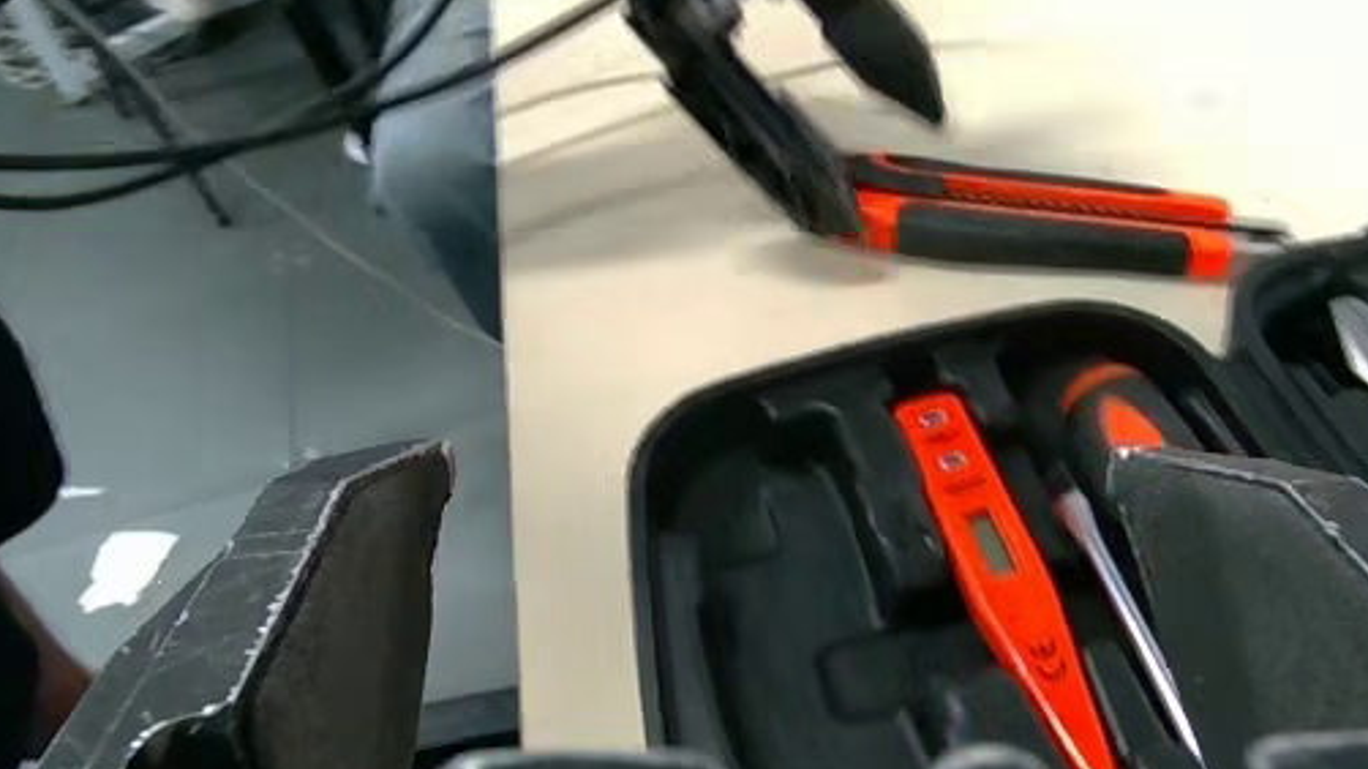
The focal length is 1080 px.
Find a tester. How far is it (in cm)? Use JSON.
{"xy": [998, 560], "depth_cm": 23.4}
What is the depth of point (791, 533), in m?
0.255
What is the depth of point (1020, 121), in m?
0.373
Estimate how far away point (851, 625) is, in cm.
23.8
